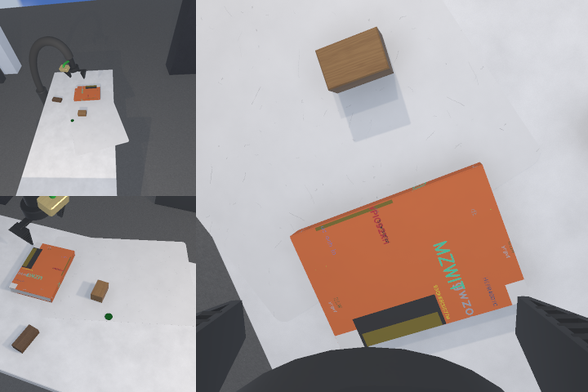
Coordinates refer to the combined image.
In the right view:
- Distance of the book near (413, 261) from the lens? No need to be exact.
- I'd estimate 14 inches.
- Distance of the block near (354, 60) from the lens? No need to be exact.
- I'd estimate 12 inches.
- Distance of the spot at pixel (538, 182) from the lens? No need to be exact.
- I'd estimate 14 inches.
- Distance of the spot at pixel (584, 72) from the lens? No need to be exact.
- I'd estimate 13 inches.
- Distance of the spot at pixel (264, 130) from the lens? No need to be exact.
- I'd estimate 15 inches.
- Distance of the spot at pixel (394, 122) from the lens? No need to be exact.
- I'd estimate 14 inches.
